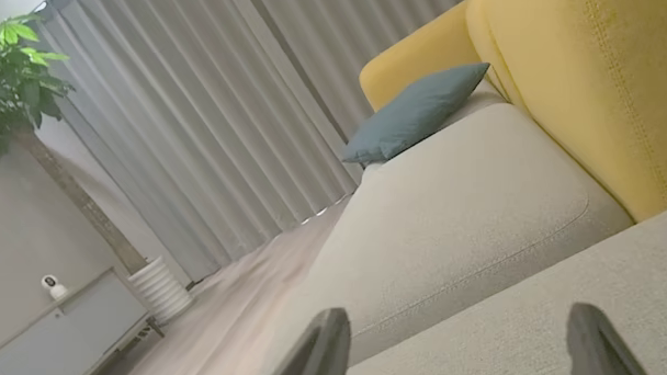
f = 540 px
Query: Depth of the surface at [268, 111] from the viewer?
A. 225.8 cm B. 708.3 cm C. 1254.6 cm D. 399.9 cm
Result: D.
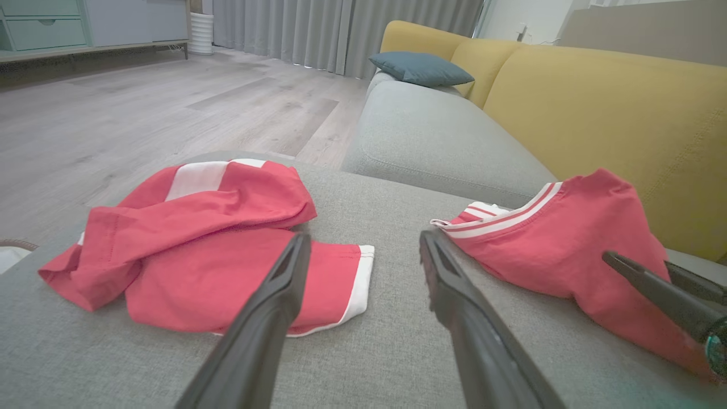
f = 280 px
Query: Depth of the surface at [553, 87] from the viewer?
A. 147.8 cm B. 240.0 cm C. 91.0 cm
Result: C.
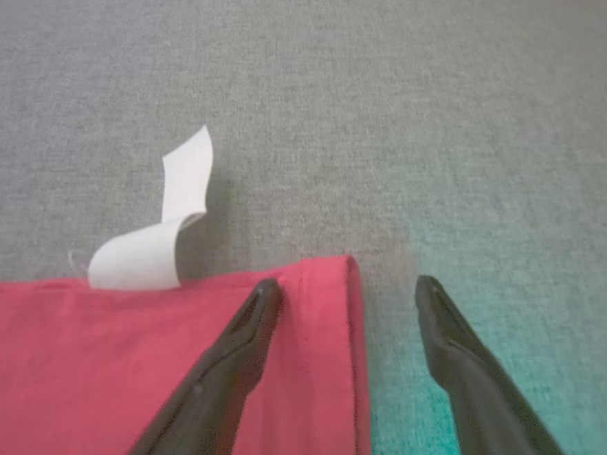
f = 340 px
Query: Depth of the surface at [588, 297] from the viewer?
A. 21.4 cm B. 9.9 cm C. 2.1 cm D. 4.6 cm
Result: B.
